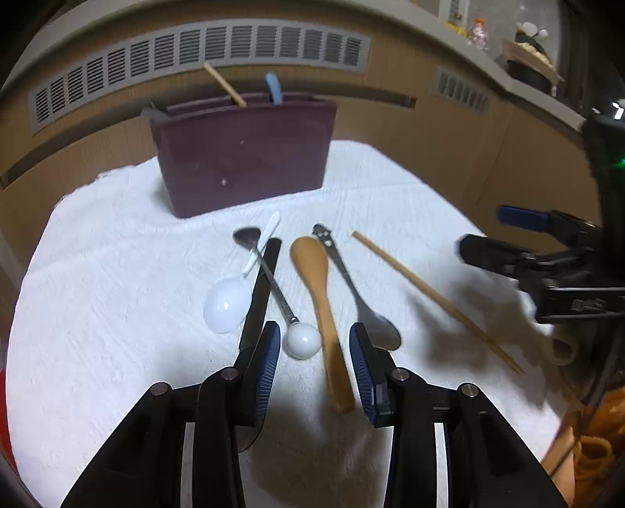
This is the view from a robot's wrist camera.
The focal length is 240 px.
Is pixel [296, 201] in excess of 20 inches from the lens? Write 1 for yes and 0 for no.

0

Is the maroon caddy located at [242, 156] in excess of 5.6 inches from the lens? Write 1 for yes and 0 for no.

1

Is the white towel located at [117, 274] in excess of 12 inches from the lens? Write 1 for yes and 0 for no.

0

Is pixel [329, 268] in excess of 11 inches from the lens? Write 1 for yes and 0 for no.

0

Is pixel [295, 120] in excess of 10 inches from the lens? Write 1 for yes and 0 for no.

0

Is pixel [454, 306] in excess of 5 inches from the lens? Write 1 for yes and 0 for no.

1

